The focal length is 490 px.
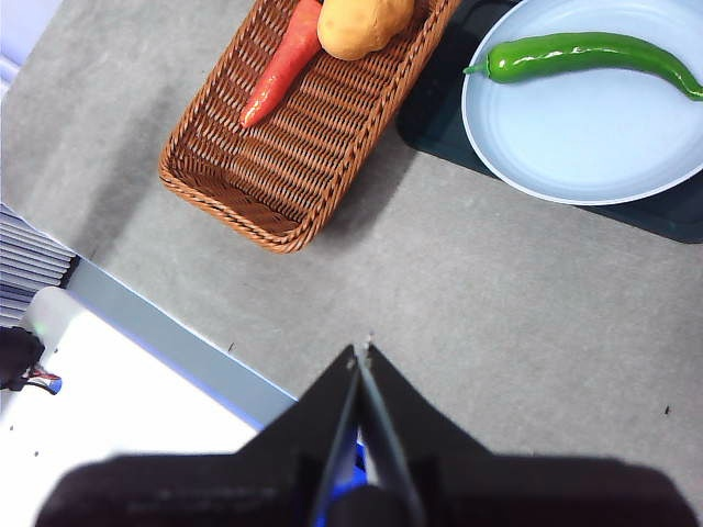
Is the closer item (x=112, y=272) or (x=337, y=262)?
(x=337, y=262)

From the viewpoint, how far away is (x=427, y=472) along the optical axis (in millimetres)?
63

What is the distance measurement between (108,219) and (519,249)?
44.3 cm

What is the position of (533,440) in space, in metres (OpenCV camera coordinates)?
(0.120, 0.125, 0.346)

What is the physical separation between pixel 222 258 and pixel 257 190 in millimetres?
76

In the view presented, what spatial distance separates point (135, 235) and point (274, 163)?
0.600ft

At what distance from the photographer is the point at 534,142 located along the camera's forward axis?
0.40 meters

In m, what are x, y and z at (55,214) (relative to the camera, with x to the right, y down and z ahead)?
(-0.363, -0.056, 0.593)

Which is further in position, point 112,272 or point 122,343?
point 112,272

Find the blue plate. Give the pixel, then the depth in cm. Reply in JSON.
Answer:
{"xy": [583, 144], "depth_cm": 38.2}

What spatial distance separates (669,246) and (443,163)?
0.595 feet

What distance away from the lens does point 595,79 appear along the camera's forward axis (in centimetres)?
39.1

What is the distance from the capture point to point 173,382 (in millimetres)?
467

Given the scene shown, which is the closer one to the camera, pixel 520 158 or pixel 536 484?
pixel 536 484

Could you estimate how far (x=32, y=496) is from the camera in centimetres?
49.2

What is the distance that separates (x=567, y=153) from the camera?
385 mm

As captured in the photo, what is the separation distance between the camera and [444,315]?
0.39 meters

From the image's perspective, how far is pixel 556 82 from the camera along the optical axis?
0.40 m
